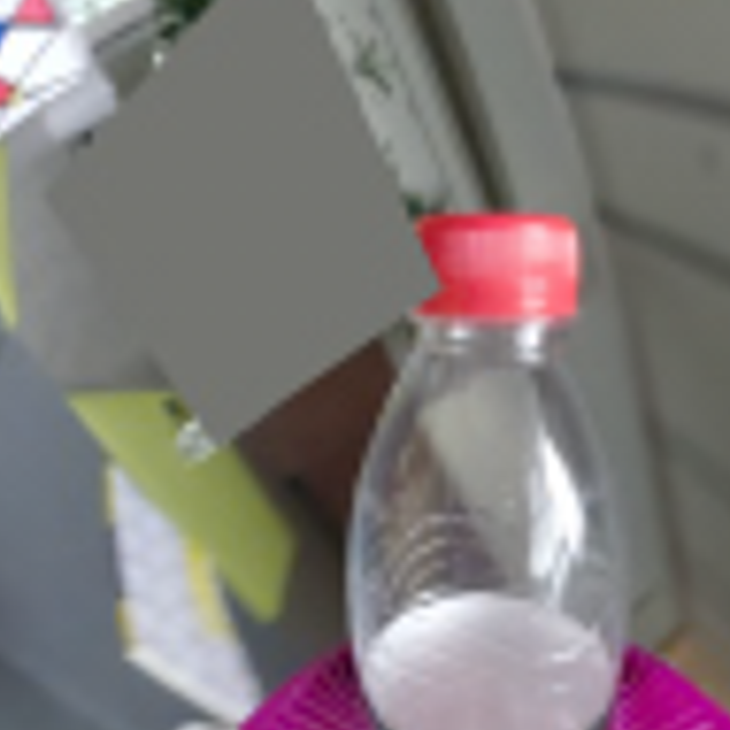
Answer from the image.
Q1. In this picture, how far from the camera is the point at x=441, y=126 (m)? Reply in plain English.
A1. Looks like 6.16 metres.

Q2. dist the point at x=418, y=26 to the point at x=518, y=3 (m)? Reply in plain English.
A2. They're about 1.78 metres apart.

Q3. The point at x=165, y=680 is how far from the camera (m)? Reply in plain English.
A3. It's about 0.61 metres away.

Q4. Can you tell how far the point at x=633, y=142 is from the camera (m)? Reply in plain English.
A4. 3.82 metres, roughly.

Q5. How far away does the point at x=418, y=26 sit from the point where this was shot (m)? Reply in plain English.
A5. It's roughly 5.55 metres from the lens.

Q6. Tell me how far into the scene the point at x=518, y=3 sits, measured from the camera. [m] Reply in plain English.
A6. About 3.97 metres.

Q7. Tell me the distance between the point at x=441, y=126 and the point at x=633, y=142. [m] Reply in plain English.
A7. About 2.68 metres, straight-line.

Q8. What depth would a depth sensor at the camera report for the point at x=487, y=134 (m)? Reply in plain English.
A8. Approximately 5.71 metres.

